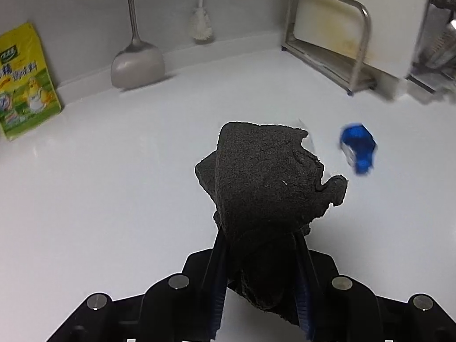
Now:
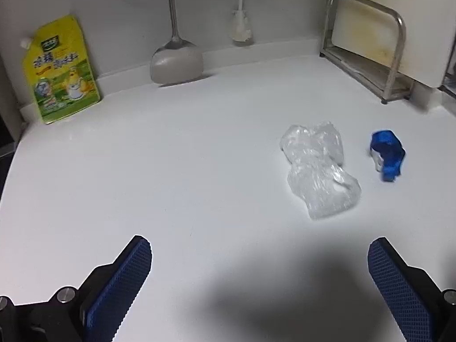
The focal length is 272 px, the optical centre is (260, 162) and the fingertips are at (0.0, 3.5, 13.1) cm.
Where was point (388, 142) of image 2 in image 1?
[359, 135]
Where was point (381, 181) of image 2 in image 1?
[355, 174]
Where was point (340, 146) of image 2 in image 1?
[310, 142]
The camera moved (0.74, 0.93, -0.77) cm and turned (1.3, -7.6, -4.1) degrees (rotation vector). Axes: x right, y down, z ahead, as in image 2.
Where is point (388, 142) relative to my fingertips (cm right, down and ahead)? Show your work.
Match in image 1: (359, 135)
Lens distortion: too large to triangulate
Depth by eye ~ 29.9 cm
Right of the camera ~ 15.3 cm
Down from the camera ~ -2.5 cm
From the fingertips = (right, down, depth) - fingertips = (15.3, -2.5, 29.9) - (0.0, 3.5, 13.1) = (15.3, -6.0, 16.8) cm
Between the fingers? no
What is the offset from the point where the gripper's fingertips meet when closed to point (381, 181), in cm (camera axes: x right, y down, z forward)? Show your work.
Match in image 1: (355, 174)
Lens distortion: too large to triangulate
Depth by eye ~ 32.0 cm
Right of the camera ~ 15.5 cm
Down from the camera ~ 2.3 cm
From the fingertips = (right, down, depth) - fingertips = (15.5, 2.3, 32.0) - (0.0, 3.5, 13.1) = (15.5, -1.2, 18.9) cm
Between the fingers? no
